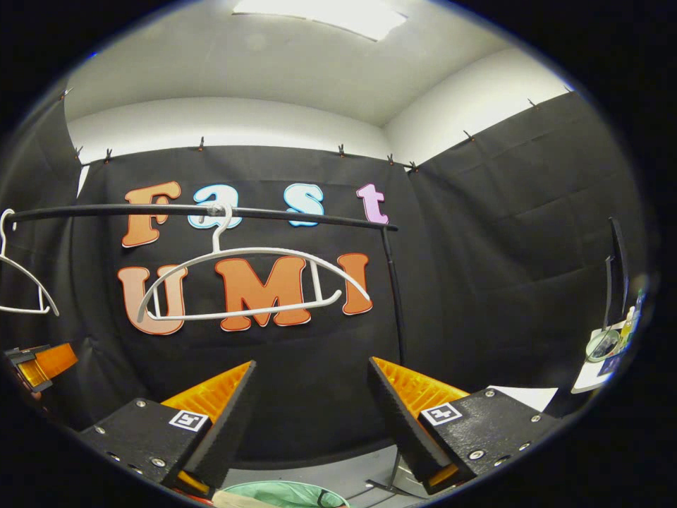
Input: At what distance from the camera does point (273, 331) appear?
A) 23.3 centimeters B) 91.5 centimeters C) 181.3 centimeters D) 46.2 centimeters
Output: B
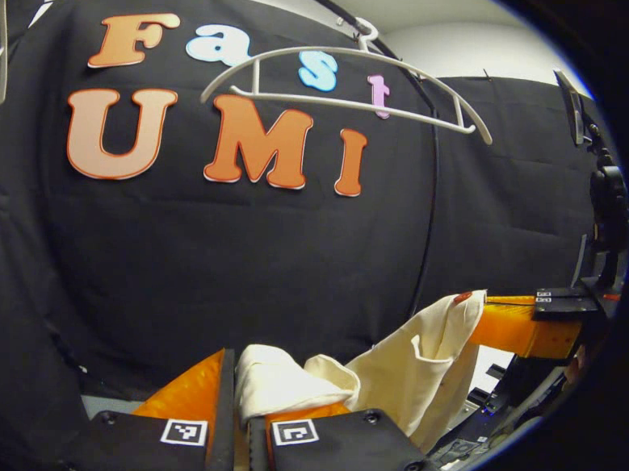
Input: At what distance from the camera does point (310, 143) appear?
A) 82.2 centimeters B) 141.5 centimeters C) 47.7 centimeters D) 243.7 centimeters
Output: A
